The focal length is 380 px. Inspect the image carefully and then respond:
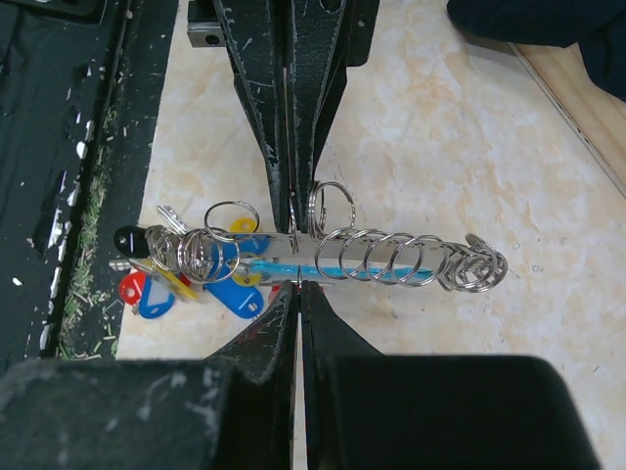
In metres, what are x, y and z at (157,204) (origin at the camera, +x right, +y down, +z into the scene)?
(-0.108, -0.024, 0.266)

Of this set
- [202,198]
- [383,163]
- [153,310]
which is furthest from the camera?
[383,163]

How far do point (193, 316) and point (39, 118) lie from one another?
17.2 cm

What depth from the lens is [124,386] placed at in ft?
0.11

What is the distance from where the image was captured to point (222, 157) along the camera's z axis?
28.1 cm

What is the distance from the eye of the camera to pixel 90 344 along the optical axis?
0.26m

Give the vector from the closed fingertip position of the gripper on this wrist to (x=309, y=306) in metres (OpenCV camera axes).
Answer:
(0.003, 0.000, -0.036)

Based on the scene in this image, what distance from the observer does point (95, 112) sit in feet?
0.89

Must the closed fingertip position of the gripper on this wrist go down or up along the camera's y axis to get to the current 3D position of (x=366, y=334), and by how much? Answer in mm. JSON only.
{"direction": "down", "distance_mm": 49}

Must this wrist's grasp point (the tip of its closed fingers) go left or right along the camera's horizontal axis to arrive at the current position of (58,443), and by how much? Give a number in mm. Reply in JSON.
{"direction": "left", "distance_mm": 16}

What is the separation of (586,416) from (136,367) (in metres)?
0.37

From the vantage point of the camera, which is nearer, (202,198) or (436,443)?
(436,443)

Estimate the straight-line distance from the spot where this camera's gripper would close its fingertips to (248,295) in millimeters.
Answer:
119

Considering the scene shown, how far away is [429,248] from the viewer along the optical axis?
0.15m

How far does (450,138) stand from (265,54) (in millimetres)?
244

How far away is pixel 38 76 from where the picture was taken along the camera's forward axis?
0.866 ft

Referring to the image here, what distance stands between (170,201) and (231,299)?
0.08m

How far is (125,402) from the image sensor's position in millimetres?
32

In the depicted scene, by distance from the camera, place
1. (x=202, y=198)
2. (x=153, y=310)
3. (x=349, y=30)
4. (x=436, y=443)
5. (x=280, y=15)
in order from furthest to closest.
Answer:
(x=202, y=198) → (x=153, y=310) → (x=349, y=30) → (x=280, y=15) → (x=436, y=443)

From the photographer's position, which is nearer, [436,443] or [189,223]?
[436,443]

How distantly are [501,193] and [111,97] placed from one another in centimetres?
32.1

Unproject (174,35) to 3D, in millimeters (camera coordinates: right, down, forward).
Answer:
(-107, -157, 294)

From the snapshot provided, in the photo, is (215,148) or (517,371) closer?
(517,371)

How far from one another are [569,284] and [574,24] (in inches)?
7.96

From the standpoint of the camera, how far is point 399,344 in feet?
0.91

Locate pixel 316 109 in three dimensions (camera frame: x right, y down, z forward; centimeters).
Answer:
(0.1, -4.2, 12.4)

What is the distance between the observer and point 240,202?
0.27m
